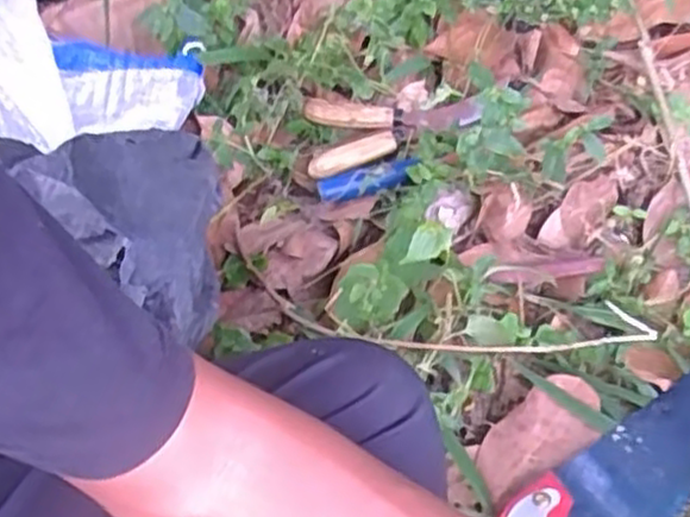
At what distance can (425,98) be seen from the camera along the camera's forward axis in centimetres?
82.8

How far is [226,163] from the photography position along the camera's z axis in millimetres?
766

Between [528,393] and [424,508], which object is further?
[528,393]

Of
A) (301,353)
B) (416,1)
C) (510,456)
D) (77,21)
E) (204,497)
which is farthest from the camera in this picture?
(77,21)

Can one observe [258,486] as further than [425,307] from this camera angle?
No

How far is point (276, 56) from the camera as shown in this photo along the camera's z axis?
0.842 m

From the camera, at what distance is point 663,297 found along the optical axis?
66.3 cm

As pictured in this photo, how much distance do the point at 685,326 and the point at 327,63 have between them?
425 mm

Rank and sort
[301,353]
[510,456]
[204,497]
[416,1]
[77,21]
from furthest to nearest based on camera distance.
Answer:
[77,21] → [416,1] → [510,456] → [301,353] → [204,497]

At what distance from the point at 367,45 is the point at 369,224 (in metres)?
0.224

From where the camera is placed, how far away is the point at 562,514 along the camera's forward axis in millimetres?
559

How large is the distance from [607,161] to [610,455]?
0.995ft

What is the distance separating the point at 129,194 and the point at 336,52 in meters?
0.319

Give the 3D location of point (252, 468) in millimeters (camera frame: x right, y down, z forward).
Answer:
(-39, 90, 343)

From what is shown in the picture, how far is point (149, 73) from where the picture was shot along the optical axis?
2.654 ft

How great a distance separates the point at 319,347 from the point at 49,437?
176 mm

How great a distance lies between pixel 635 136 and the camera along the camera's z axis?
30.34 inches

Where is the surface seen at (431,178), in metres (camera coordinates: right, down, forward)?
(0.076, -0.069, 0.714)

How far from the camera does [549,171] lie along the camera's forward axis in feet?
2.359

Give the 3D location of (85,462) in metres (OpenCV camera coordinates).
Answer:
(-0.098, 0.078, 0.308)

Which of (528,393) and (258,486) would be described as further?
(528,393)

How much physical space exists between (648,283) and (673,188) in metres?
0.102

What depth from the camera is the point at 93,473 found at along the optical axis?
0.312 metres
